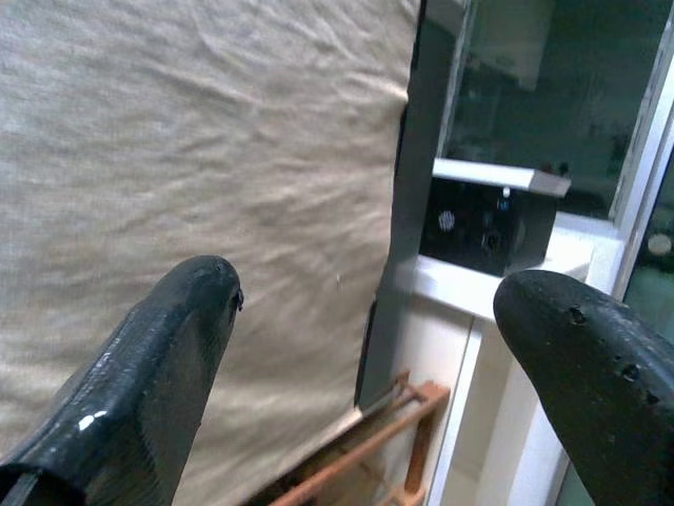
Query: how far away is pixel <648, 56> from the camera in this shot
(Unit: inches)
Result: 36.2 in
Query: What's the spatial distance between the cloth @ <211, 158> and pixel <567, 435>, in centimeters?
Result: 23.9 cm
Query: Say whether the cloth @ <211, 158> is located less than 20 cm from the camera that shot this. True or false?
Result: False
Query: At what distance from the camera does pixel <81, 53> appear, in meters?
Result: 0.205 m
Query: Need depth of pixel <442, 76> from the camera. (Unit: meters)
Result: 0.443 m
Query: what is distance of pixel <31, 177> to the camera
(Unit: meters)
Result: 0.203 m
